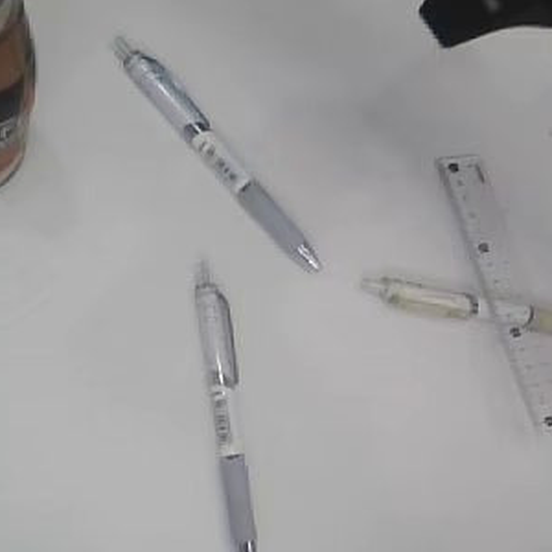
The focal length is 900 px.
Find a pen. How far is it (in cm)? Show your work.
Pixel: (148, 72)
Opposite edges: (117, 38), (319, 267)
Apparent size = sqrt((319 - 117)**2 + (267 - 38)**2) = 305 px
True size ~ 15.0 cm
Distance from the camera = focal length * true size / apparent size = 900 * 15.0 / 305 = 44.3 cm
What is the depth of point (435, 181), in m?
0.494
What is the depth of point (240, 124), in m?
0.462
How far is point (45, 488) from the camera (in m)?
0.392
